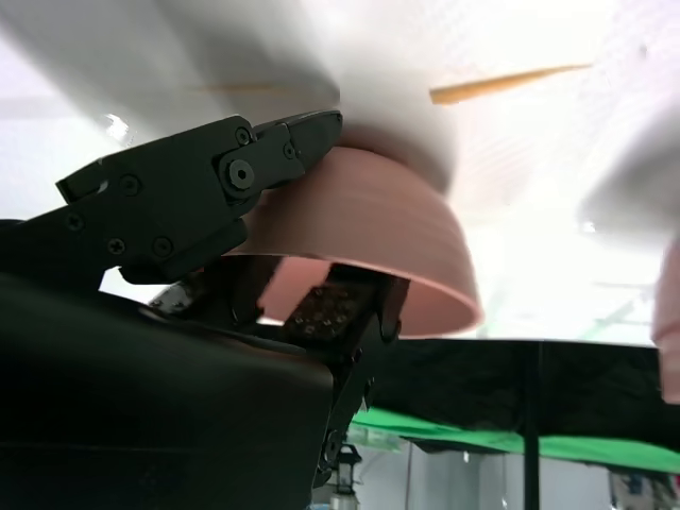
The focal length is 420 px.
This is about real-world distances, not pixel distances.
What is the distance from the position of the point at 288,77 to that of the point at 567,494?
2.175 meters

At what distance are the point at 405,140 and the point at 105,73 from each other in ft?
0.371

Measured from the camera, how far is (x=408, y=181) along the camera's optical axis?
0.473ft

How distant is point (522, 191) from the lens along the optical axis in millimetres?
197

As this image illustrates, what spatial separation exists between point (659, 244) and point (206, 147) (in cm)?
25.3

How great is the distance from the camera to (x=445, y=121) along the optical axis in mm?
155

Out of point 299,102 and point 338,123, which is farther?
point 299,102

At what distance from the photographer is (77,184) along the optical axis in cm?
7.3

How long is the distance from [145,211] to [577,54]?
0.126 meters

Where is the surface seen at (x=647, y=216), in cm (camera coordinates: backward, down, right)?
(-20.5, -2.1, 15.1)

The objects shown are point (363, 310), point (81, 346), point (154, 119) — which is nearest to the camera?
point (81, 346)

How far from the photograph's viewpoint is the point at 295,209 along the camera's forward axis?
0.126 m

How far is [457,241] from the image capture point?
149 millimetres

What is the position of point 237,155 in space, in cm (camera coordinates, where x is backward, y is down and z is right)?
(-9.2, -2.2, -2.3)

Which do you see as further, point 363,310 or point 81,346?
point 363,310

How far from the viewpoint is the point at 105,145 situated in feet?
0.628

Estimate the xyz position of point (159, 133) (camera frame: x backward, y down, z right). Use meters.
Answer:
(-0.179, -0.053, -0.079)

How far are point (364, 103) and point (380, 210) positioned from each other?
4.6cm

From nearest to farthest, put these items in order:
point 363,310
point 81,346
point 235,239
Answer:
point 81,346
point 235,239
point 363,310

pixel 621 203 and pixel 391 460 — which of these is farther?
pixel 391 460

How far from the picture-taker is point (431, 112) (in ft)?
0.496

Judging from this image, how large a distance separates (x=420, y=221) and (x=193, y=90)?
0.095 m

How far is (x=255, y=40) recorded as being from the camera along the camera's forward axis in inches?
5.08
